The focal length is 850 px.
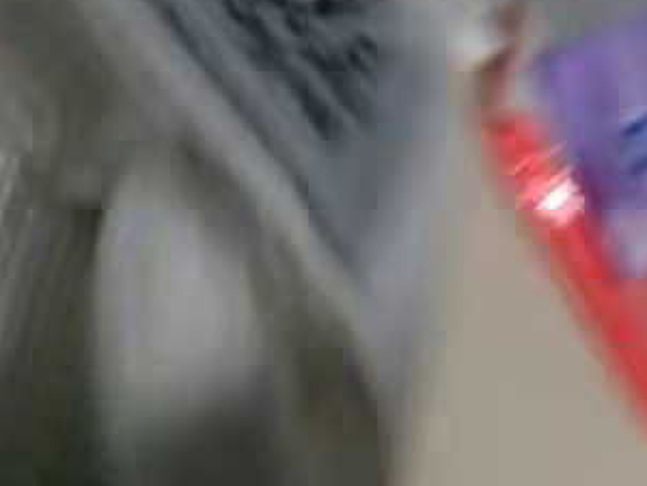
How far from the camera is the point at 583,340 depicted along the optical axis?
0.472 meters

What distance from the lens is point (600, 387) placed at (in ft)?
1.553

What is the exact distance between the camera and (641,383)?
1.548 ft

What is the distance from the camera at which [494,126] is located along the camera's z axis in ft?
1.388

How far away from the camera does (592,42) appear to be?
42.7cm

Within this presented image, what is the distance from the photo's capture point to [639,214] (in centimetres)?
42.1

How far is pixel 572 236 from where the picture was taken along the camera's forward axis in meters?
0.434

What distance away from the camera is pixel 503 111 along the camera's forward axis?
0.425m
